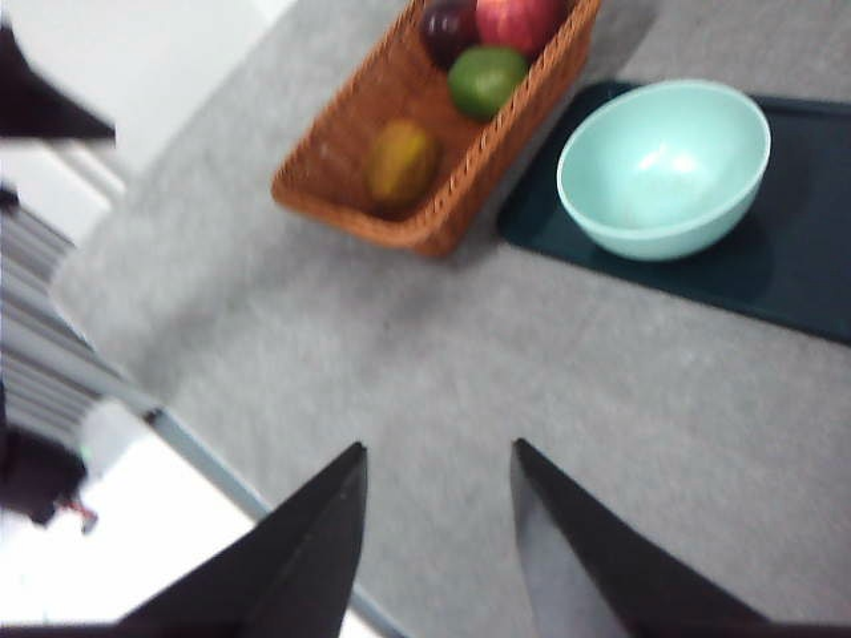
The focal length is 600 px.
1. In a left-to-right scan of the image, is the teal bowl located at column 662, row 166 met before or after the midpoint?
After
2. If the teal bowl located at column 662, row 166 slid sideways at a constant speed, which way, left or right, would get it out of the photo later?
Left
